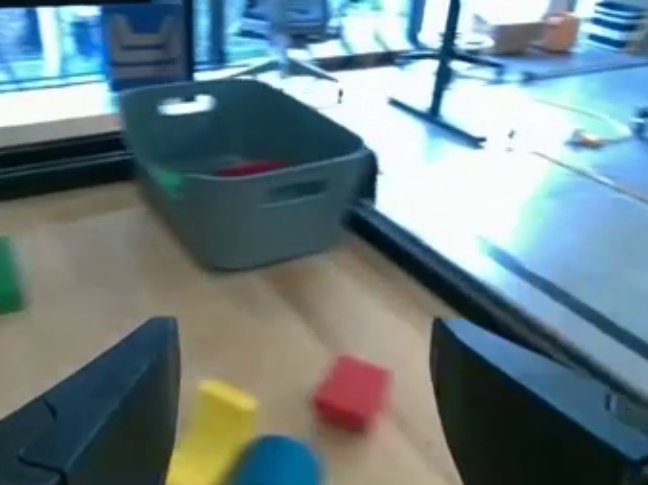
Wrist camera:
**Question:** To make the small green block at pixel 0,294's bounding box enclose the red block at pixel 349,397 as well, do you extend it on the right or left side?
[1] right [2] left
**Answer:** [1]

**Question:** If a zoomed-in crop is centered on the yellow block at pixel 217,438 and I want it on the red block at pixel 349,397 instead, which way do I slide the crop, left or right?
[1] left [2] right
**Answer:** [2]

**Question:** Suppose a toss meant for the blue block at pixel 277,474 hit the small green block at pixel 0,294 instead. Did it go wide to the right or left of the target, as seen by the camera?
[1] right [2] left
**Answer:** [2]

